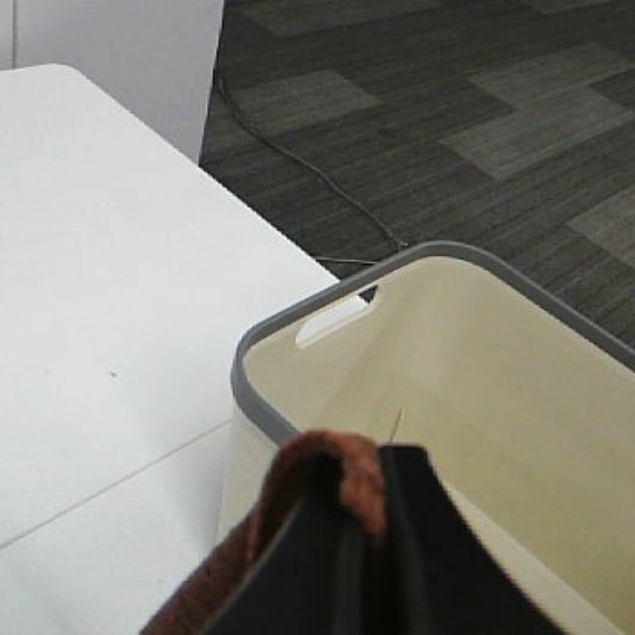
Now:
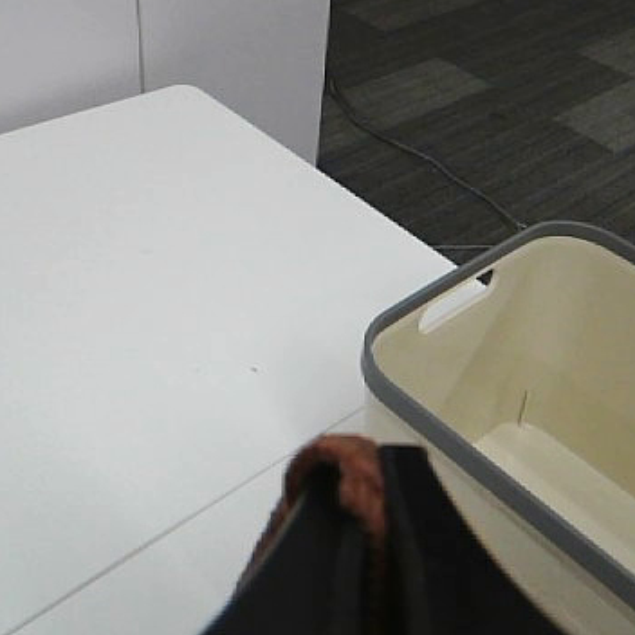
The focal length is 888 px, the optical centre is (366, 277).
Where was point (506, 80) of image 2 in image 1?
[396, 99]
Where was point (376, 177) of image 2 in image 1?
[259, 183]
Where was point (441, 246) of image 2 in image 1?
[320, 257]
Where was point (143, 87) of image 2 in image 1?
[15, 62]
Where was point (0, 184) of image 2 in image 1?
out of view
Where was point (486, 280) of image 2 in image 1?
[368, 297]
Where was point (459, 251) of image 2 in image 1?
[337, 264]
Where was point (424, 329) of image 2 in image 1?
[301, 343]
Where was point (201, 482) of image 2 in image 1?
[42, 494]
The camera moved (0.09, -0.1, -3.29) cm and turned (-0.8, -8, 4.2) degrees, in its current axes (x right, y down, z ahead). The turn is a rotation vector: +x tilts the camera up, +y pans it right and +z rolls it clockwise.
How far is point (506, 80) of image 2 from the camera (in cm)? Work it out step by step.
Same point in image 1: (396, 99)
Lens distortion: small
With the camera's turn undone = (396, 99) rotated by (0.8, 8, -4.2) degrees = (508, 77)
Shift in y = 77 - 80 = -3 px, too small to triangulate
Estimated depth ≈ 305.5 cm
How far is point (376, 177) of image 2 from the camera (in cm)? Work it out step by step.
Same point in image 1: (259, 183)
Lens distortion: small
With the camera's turn undone = (259, 183) rotated by (0.8, 8, -4.2) degrees = (376, 175)
Shift in y = 175 - 177 = -2 px, too small to triangulate
Estimated depth ≈ 251.6 cm
